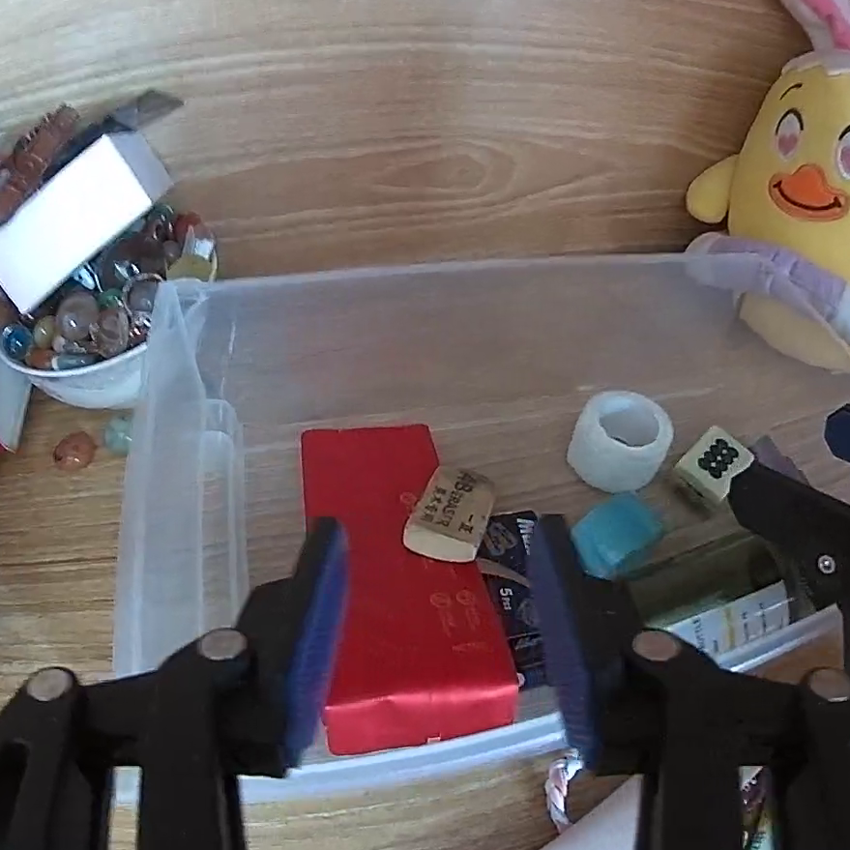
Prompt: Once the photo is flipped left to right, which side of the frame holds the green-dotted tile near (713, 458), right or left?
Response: left

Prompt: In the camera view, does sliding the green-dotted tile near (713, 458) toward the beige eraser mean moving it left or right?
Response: left

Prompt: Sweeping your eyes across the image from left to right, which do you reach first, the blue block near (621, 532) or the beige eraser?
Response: the beige eraser

